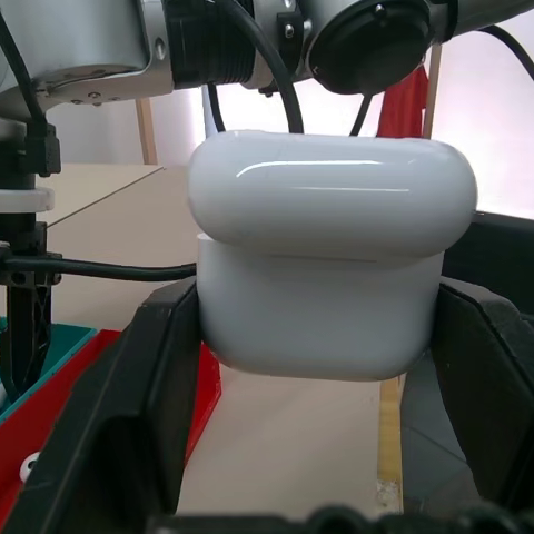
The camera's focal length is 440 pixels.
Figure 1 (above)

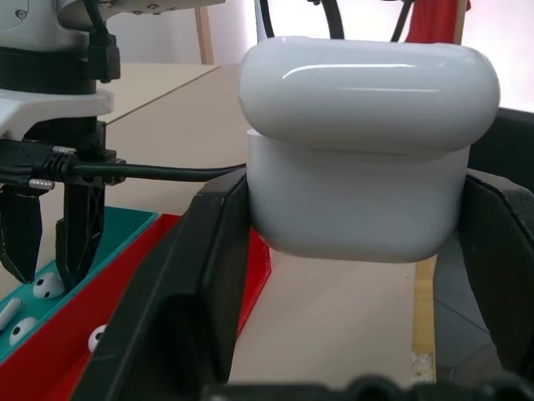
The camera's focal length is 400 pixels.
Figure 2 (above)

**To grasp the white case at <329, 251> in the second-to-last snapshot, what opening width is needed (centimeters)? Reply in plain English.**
Just about 4.8 cm.

